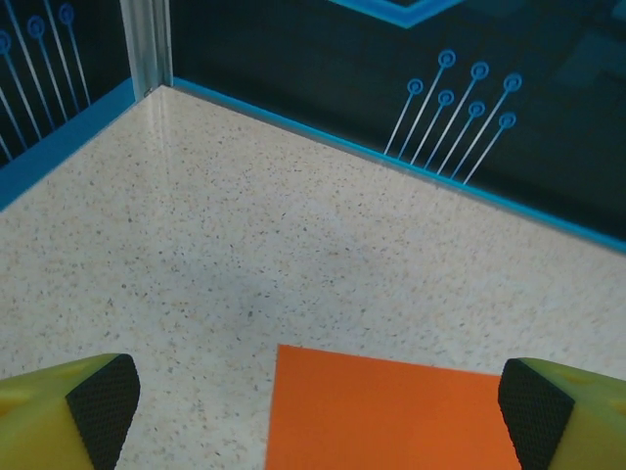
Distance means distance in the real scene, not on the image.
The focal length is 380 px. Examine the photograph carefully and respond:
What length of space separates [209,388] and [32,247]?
182 mm

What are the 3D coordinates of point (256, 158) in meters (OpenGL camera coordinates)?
(-0.063, 0.085, -0.425)

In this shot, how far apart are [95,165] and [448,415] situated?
381mm

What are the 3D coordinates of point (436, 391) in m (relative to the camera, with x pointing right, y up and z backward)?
(0.096, -0.122, -0.294)

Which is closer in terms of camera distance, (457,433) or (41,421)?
(41,421)

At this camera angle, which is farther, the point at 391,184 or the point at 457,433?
the point at 391,184

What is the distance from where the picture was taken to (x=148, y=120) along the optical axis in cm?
42.6

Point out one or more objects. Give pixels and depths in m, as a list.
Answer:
- paper (391, 416): 0.274 m

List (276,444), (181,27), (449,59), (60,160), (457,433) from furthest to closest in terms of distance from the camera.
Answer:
(181,27)
(449,59)
(60,160)
(457,433)
(276,444)

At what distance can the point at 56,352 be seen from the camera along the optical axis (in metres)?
0.25

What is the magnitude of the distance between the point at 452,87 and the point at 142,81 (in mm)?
369

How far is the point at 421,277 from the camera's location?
365 mm

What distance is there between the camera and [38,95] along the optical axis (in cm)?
36.4

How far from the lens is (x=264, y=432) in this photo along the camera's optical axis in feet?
0.82

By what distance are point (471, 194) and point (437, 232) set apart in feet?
0.37

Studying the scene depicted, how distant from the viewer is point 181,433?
239 millimetres

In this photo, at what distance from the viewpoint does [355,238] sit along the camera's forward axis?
0.38 metres

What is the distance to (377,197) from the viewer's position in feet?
1.40
